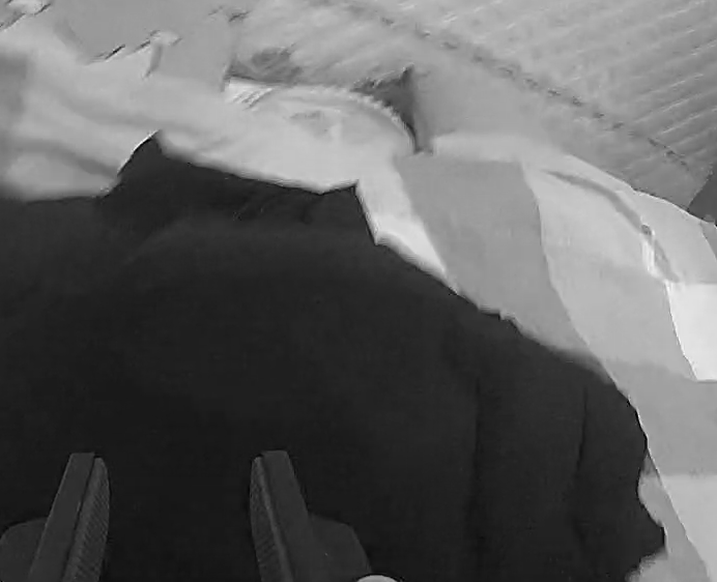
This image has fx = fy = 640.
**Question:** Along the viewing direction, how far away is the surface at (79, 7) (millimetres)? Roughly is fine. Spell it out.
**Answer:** Six hundred sixty-three millimetres

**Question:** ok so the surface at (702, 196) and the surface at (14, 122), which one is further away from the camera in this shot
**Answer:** The surface at (702, 196)

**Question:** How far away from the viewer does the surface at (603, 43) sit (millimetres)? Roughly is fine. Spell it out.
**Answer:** One thousand thirty-four millimetres

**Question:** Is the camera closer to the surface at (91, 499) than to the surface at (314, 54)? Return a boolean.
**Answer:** True

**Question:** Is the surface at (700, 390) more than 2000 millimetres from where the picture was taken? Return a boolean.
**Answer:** False

